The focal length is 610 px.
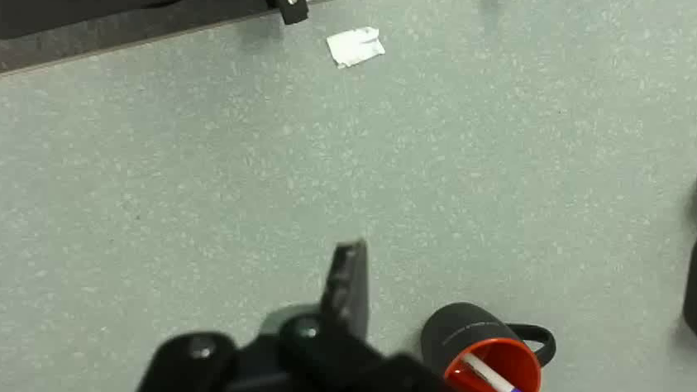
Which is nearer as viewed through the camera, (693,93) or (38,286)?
(38,286)

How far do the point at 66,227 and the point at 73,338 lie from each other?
3.72 inches

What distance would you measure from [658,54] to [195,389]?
0.535 m

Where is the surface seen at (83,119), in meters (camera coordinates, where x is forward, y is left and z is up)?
(0.463, 0.192, 0.056)

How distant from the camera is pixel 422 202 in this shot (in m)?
0.522

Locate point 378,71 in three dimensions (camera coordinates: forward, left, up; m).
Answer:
(0.484, -0.024, 0.100)

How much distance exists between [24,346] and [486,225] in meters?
0.389

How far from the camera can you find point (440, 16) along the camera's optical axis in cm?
47.9

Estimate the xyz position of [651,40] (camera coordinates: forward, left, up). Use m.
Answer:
(0.511, -0.267, 0.137)

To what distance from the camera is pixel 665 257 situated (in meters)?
0.577

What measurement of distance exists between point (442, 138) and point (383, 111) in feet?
0.187

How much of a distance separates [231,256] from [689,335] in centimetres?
47.4

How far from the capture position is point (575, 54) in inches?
19.84

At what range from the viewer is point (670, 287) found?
0.588 m

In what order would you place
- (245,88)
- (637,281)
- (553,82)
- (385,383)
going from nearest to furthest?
(385,383), (245,88), (553,82), (637,281)

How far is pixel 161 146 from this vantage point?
476mm

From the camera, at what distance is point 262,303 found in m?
0.527

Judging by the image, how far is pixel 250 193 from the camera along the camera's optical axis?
0.497 m

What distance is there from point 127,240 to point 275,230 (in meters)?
0.113

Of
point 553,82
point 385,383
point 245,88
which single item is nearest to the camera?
point 385,383

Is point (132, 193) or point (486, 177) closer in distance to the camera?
point (132, 193)

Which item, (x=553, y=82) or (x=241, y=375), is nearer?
(x=241, y=375)

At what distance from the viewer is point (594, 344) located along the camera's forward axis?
23.37 inches
